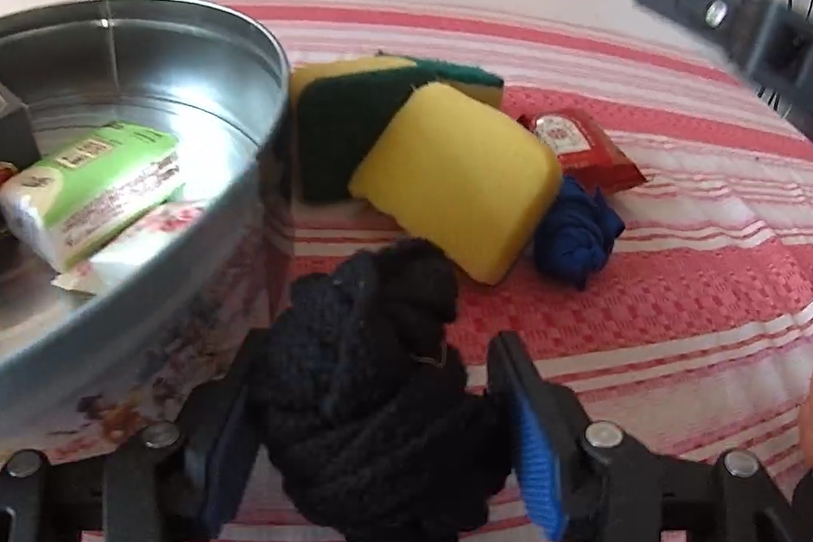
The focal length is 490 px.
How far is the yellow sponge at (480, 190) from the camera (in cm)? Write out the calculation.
Actual size ≈ 6.8 cm
Opposite edges: (387, 126), (535, 228)
Size in pixels = √((535 - 387)² + (228 - 126)²) = 180 px
Distance = focal length × actual size / size in pixels = 490 × 6.8 / 180 = 18.5 cm
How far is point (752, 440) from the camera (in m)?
0.13
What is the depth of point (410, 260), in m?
0.10
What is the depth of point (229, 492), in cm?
7.3
